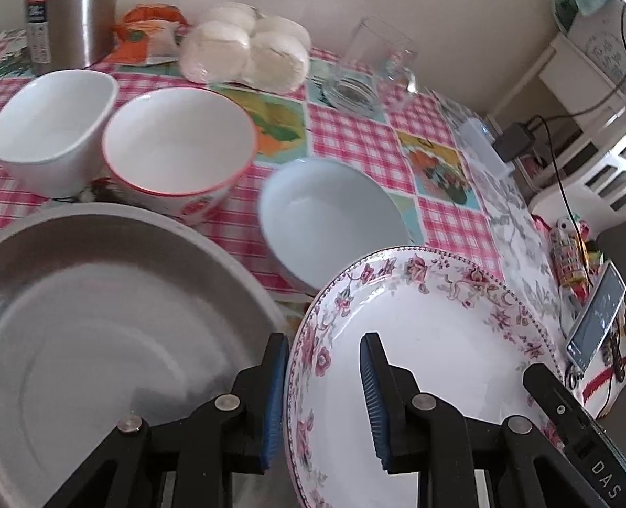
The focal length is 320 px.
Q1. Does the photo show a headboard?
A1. No.

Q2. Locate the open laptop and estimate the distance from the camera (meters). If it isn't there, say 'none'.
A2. none

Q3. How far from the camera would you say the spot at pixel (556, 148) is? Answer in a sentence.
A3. In this image, the depth of the spot at pixel (556, 148) is roughly 0.690 meters.

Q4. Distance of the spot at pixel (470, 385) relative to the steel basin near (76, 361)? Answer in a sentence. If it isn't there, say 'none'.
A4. The steel basin near (76, 361) and the spot at pixel (470, 385) sit about 0.229 meters from each other.

